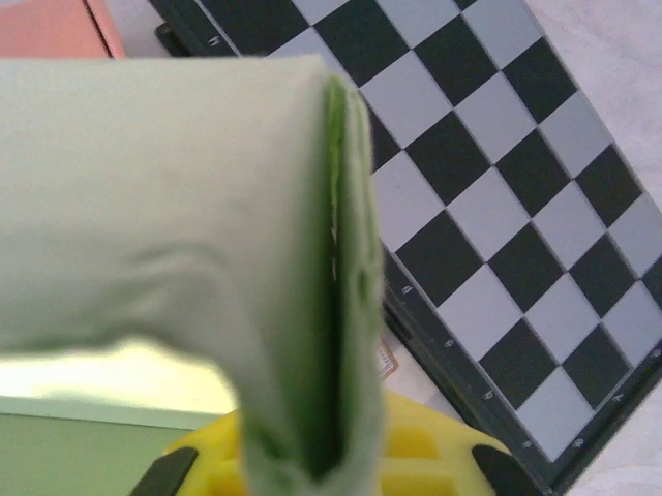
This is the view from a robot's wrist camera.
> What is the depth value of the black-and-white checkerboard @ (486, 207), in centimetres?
Close to 23.1 centimetres.
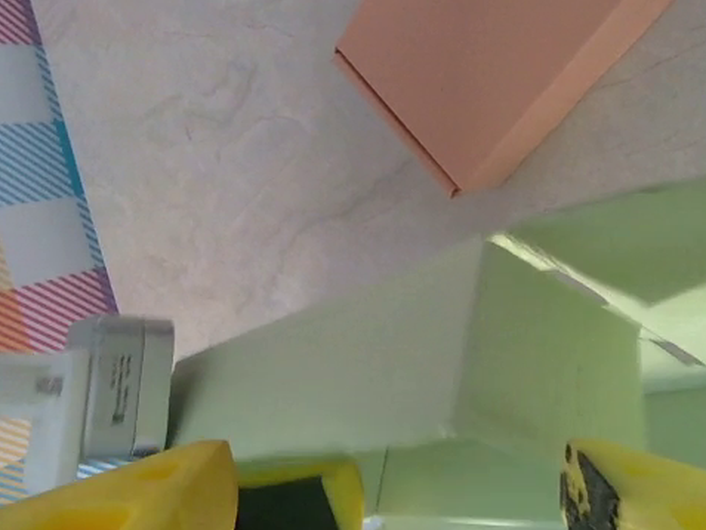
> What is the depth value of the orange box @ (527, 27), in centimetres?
Close to 22.8 centimetres.
